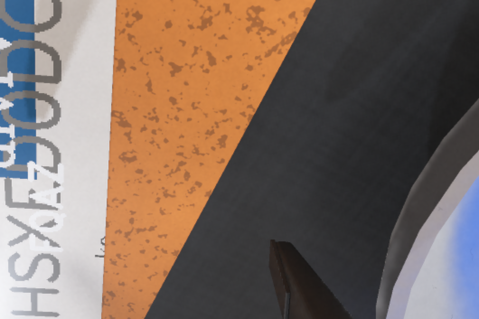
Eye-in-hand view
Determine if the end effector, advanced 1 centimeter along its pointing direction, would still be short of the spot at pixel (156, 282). yes
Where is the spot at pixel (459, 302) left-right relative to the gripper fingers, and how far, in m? 0.077 meters to the right
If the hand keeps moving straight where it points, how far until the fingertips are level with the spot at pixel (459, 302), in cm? 1.6 centimeters
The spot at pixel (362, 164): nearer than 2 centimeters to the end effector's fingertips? no
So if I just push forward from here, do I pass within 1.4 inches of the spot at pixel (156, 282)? yes
